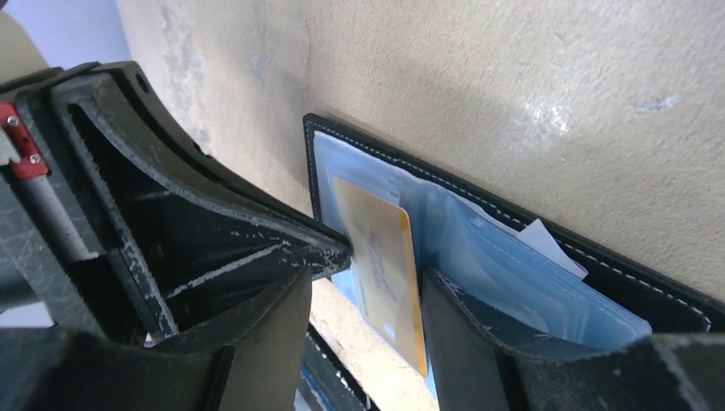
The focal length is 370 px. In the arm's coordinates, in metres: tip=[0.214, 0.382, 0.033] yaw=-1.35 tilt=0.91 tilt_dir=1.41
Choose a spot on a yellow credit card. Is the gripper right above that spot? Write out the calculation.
Yellow credit card: at (376, 220)
Going straight down, the gripper lands at: (387, 264)
Error right in the picture ≈ -0.007 m
Error up in the picture ≈ 0.019 m
Picture right, in the arm's axes = (cos(yaw), sin(yaw)) = (cos(-1.35), sin(-1.35)) = (0.219, -0.976)
Picture up, in the arm's axes = (-sin(yaw), cos(yaw)) = (0.976, 0.219)
Move = error right · picture right + error up · picture up = -0.007 · (0.219, -0.976) + 0.019 · (0.976, 0.219) = (0.017, 0.011) m
Goal = tip + move = (0.214, 0.382) + (0.017, 0.011) = (0.231, 0.393) m
Length of the move = √(0.017² + 0.011²) = 0.02025 m
Lined up (within 0.02 m)? 0.02025 ≥ 0.02, so no
